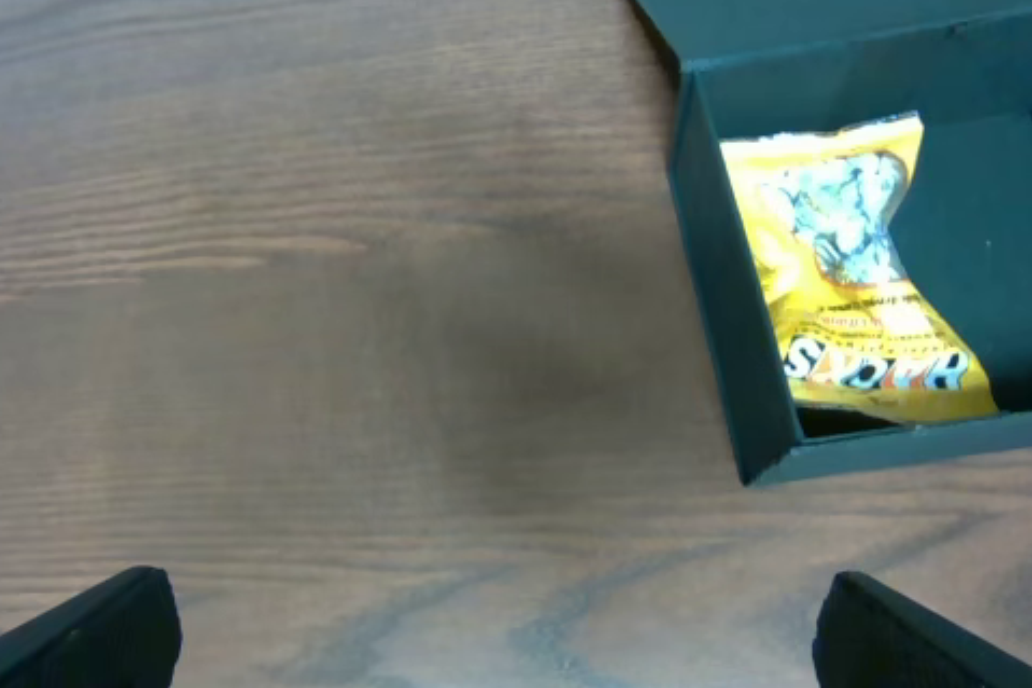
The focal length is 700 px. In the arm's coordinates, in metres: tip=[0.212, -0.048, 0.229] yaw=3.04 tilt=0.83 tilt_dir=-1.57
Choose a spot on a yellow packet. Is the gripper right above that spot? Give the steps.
Yellow packet: pixel (880, 361)
Spot straight below the gripper: (544, 625)
Gap right in the picture ≈ 0.151 m
Gap up in the picture ≈ 0.108 m
Picture right, in the arm's axes = (cos(yaw), sin(yaw)) = (cos(3.04), sin(3.04)) = (-0.995, 0.101)
Picture up, in the arm's axes = (-sin(yaw), cos(yaw)) = (-0.101, -0.995)
Move = gap right × picture right + gap up × picture up = 0.151 × (-0.995, 0.101) + 0.108 × (-0.101, -0.995) = (-0.161, -0.092) m
New position = tip + move = (0.212, -0.048) + (-0.161, -0.092) = (0.051, -0.140) m
Distance to move = √((-0.161)² + (-0.092)²) = 0.185 m
Lined up (within 0.02 m)? 0.185 ≥ 0.02, so no
